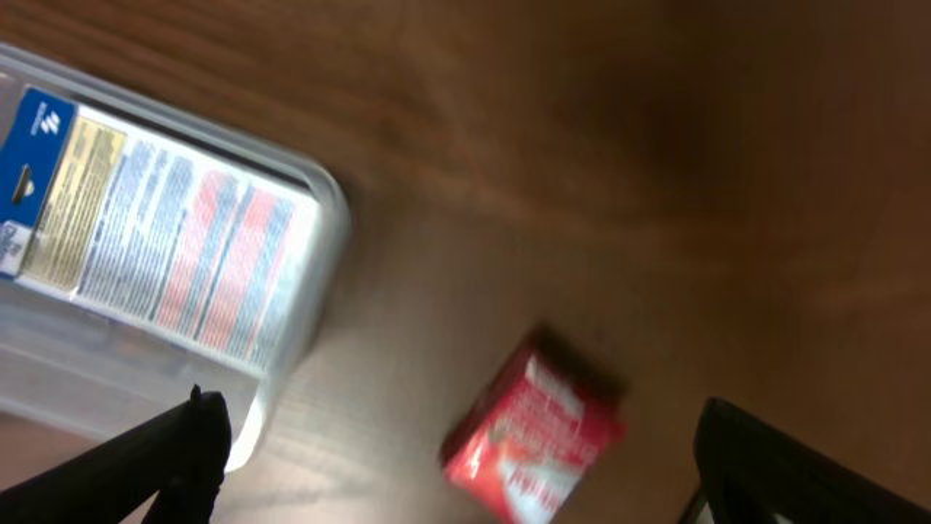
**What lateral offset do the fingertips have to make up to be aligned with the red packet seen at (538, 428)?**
Right by 1.6 inches.

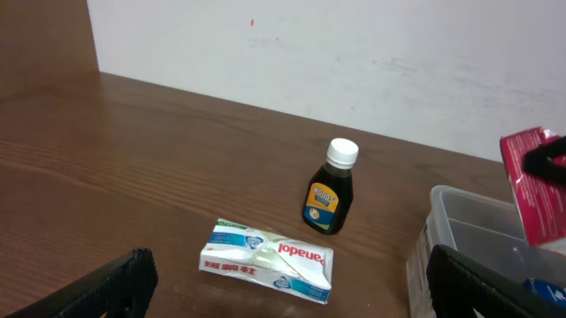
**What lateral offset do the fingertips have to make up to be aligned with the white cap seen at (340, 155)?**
Right by 2.2 inches.

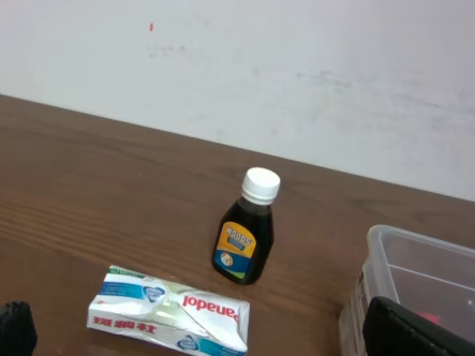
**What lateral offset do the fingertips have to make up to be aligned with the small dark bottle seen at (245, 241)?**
Right by 1.9 inches.

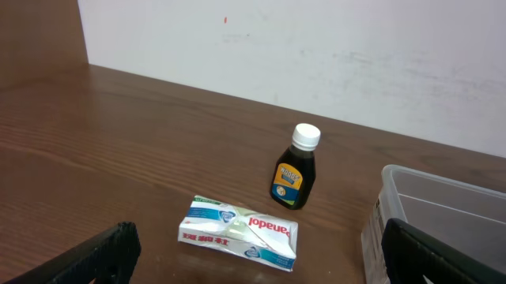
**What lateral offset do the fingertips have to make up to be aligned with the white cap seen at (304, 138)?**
Right by 2.2 inches.

